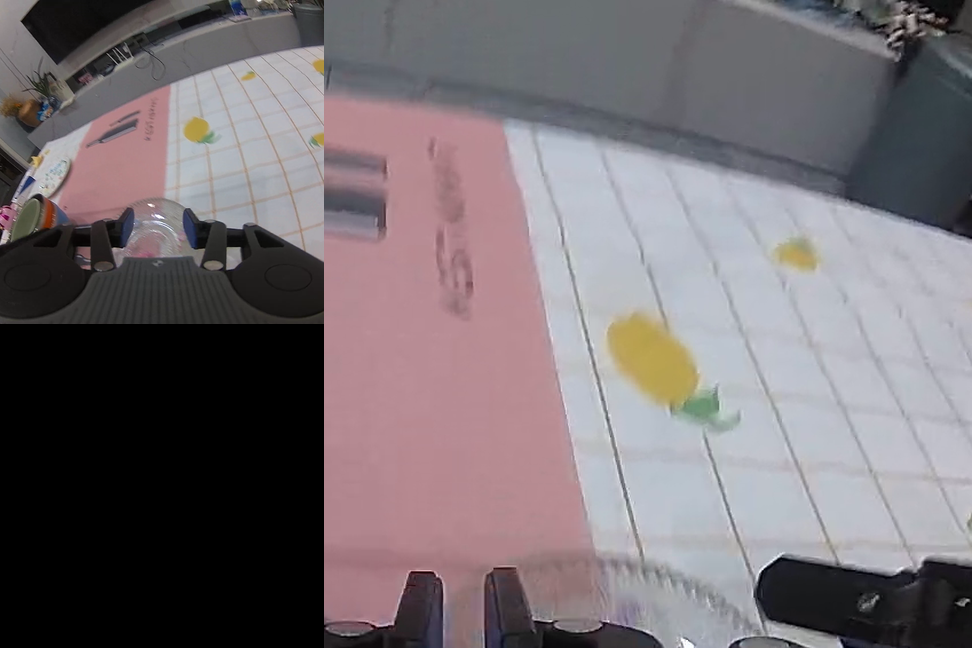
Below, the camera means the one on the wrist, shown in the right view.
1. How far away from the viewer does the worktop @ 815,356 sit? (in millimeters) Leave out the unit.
485
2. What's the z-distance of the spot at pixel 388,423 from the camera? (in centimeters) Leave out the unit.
32.7
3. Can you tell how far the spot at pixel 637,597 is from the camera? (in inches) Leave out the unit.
12.1
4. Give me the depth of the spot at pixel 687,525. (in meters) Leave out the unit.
0.349
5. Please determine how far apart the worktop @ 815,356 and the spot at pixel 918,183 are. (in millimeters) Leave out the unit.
1272
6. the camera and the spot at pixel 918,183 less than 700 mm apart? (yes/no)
no
